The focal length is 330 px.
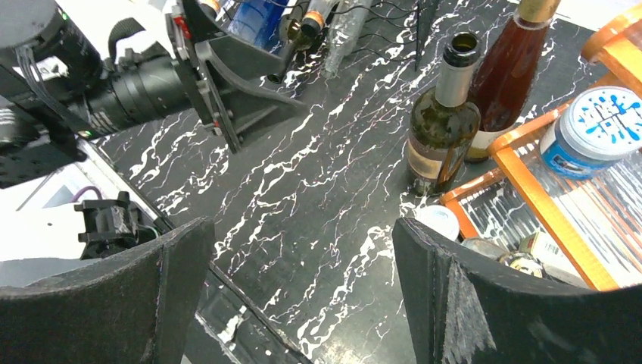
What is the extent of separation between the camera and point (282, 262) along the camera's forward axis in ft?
1.730

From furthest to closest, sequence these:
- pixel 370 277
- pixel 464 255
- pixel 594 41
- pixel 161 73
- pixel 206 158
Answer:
pixel 206 158 > pixel 370 277 > pixel 161 73 > pixel 594 41 > pixel 464 255

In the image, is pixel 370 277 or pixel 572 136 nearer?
pixel 572 136

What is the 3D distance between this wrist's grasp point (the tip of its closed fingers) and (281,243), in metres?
0.400

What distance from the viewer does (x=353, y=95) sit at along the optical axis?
602 mm

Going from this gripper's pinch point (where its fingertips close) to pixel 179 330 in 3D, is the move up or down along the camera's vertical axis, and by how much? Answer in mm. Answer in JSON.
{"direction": "down", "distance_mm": 32}

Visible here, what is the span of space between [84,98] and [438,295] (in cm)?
30.9

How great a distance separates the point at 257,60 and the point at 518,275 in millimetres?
360

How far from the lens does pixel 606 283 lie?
29.4 cm

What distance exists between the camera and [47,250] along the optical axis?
0.410 metres

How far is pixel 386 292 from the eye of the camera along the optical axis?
0.479 m

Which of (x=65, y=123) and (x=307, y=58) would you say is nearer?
(x=65, y=123)

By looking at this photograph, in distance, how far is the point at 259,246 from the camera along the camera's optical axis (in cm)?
54.4

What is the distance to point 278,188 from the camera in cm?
57.1

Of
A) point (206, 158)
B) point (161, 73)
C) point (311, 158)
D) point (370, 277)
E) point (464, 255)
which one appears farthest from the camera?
point (206, 158)

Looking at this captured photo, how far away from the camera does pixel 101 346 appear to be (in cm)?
7.0

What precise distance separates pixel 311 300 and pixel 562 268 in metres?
0.329

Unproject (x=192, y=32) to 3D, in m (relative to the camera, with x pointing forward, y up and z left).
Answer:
(0.307, 0.144, 0.121)

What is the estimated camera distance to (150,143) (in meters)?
0.665

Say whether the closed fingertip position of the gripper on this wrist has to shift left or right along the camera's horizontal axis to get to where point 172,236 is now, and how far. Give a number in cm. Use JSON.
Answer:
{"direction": "left", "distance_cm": 4.4}

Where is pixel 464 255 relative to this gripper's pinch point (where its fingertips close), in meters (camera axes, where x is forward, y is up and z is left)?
(-0.053, -0.003, -0.050)

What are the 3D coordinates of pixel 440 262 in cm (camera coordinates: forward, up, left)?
(9.5, -2.2, -3.4)

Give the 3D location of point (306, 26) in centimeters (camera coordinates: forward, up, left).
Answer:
(46.2, 22.5, 2.1)

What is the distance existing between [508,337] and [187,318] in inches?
4.05

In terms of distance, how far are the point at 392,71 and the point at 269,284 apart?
43.0 centimetres

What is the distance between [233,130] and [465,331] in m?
0.260
